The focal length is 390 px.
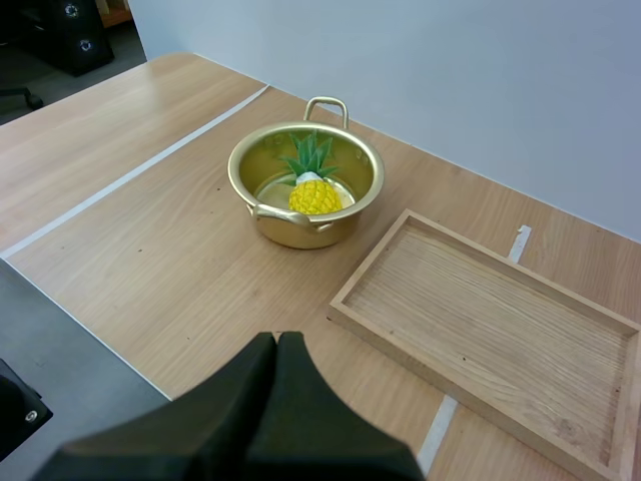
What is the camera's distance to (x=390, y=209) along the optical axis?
478 mm

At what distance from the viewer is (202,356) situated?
0.345m

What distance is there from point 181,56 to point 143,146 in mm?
263

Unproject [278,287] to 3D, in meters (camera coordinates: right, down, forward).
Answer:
(-0.045, 0.044, 0.397)

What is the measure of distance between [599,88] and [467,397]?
0.337 metres

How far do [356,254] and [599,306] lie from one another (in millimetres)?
247

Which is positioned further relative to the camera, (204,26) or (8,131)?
(204,26)

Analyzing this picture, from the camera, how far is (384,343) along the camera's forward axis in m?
0.347

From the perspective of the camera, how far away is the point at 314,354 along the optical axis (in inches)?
13.89

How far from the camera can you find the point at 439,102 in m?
0.500

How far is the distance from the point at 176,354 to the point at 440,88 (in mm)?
430

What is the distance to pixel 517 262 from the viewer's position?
1.434 feet

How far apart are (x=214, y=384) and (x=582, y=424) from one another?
0.358m

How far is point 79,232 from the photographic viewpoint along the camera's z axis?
42.4 centimetres

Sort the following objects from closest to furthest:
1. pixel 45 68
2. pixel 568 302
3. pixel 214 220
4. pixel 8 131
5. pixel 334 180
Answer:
pixel 568 302, pixel 214 220, pixel 334 180, pixel 8 131, pixel 45 68

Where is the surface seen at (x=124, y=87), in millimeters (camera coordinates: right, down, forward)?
(-318, -251, 617)

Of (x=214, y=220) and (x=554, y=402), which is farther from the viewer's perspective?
(x=214, y=220)

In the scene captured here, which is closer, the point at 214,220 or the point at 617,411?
the point at 617,411

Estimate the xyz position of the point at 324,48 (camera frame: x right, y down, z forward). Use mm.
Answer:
(1, -277, 546)

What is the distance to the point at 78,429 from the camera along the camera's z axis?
3.159 ft

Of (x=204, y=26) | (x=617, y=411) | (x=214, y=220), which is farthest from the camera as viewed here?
(x=204, y=26)

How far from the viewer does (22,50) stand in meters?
2.055

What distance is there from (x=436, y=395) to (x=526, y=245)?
22.6cm
